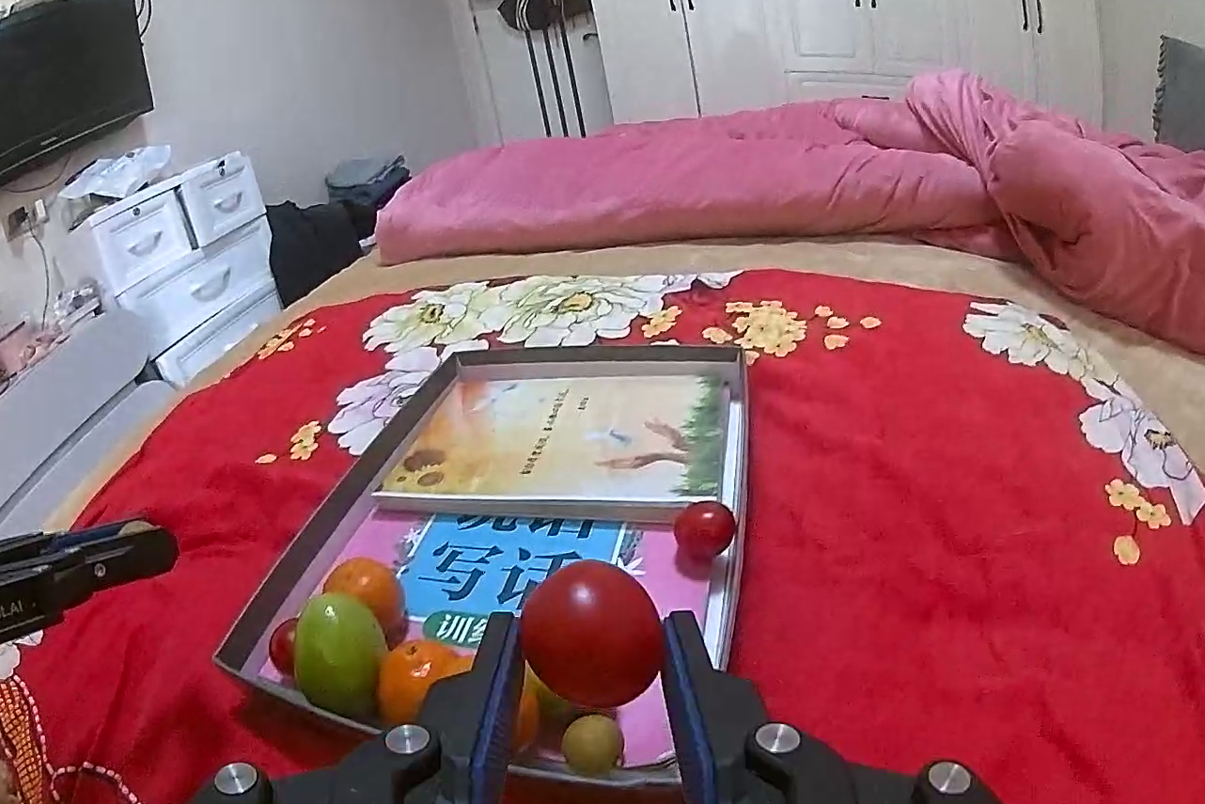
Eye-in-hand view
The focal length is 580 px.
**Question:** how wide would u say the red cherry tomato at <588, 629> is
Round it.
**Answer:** Roughly 3 cm.

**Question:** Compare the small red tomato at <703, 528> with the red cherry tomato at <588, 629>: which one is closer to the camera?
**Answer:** The red cherry tomato.

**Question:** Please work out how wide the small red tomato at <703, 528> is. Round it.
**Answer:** Roughly 3 cm.

